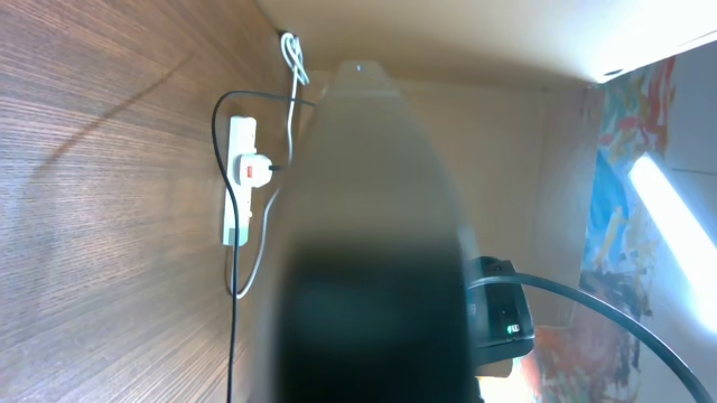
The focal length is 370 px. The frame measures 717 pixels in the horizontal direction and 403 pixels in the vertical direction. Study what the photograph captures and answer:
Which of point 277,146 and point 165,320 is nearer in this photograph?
point 165,320

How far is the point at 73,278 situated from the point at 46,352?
0.06 metres

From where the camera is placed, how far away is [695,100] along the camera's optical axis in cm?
232.9

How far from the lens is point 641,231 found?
243.2 centimetres

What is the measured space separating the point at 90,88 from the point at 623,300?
3.11 metres

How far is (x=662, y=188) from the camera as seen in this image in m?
2.24

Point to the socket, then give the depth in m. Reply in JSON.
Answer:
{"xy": [239, 178], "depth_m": 0.544}

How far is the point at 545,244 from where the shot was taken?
95.7cm

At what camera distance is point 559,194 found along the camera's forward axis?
0.94 meters

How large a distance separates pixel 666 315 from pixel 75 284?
3.27 meters

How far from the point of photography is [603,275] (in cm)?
249.2

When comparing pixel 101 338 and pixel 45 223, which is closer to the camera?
pixel 45 223

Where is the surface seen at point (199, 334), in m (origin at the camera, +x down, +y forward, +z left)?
(0.191, 0.524, 0.231)

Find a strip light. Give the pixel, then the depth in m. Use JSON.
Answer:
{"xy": [661, 202], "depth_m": 2.238}

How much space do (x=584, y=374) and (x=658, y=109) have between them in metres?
1.87

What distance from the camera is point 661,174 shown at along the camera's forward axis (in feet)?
7.39

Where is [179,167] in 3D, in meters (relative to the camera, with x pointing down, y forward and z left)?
(-0.042, 0.426, 0.212)

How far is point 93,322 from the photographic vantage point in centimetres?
31.7

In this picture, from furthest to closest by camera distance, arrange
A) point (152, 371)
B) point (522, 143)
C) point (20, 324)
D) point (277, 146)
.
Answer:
point (522, 143)
point (277, 146)
point (152, 371)
point (20, 324)
